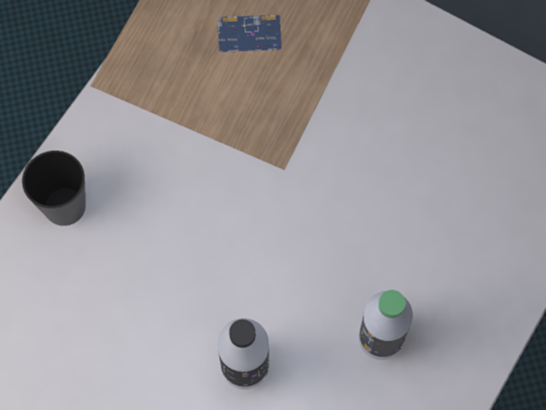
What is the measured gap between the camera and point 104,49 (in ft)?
8.300

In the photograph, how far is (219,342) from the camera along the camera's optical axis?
144.2 centimetres

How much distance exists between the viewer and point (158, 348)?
5.105ft

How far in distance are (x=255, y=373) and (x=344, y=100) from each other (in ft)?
1.357

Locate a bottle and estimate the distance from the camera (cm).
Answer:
(385, 325), 143.8 cm

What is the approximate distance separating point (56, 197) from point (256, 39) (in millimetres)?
348

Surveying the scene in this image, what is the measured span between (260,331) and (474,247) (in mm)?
333

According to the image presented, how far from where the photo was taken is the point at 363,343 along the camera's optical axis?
1.534 metres

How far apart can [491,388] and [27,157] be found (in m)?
1.217

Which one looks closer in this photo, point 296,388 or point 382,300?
point 382,300

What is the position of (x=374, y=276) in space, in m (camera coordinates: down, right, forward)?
(0.091, 0.129, 1.590)

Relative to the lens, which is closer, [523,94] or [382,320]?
[382,320]

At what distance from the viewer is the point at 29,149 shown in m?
2.449

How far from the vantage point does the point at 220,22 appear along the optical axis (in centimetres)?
172.1

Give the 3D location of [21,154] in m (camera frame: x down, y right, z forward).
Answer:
(-0.099, -0.492, 2.446)

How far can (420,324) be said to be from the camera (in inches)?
61.71

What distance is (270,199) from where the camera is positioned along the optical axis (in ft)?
5.342
